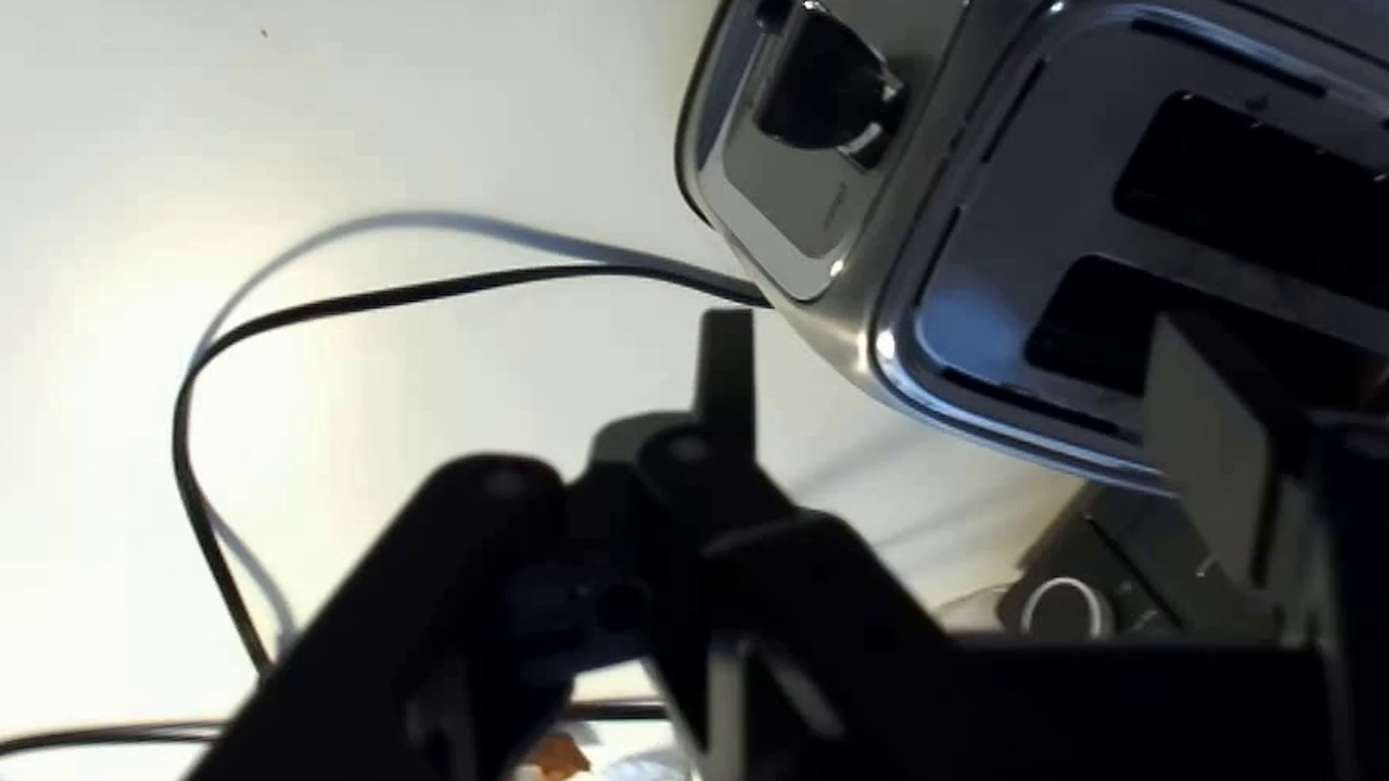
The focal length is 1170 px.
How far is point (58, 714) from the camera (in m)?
0.534
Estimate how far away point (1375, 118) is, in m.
0.322
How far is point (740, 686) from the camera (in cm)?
10.1
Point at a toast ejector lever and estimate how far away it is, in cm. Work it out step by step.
Pixel: (820, 85)
Endpoints: (775, 66), (898, 113)
Size in pixels = √((898 - 775)² + (113 - 66)²) = 132 px
True size ≈ 3.7 cm
Distance = focal length · true size / size in pixels = 1170 · 3.7 / 132 = 32.8 cm
